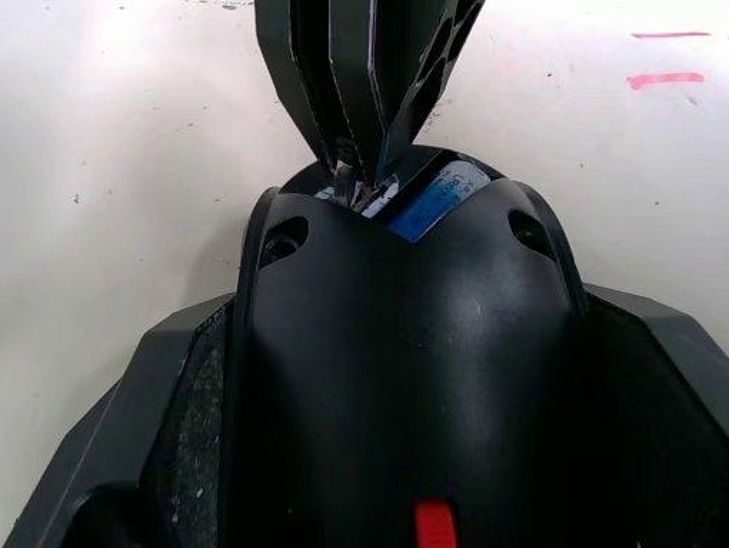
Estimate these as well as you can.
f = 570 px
Question: What depth does the camera see the spot at pixel 140,298 at?
[a] 17 centimetres
[b] 12 centimetres
Answer: b

Question: Estimate the camera's range to the spot at pixel 252,231.
[a] 2 centimetres
[b] 10 centimetres
[c] 3 centimetres
[d] 5 centimetres
Answer: b

Question: The spot at pixel 127,253 and the spot at pixel 252,231: distance? Roughly is fine.
Answer: 4 centimetres

Question: how much deeper in the frame is the spot at pixel 701,72 than the spot at pixel 389,301
[a] 1 centimetre
[b] 8 centimetres
[c] 4 centimetres
[d] 2 centimetres
Answer: b

Question: i need the depth for the spot at pixel 539,219
[a] 7 centimetres
[b] 10 centimetres
Answer: b

Question: What's the camera depth reading for the spot at pixel 389,67?
[a] 8 centimetres
[b] 16 centimetres
Answer: a

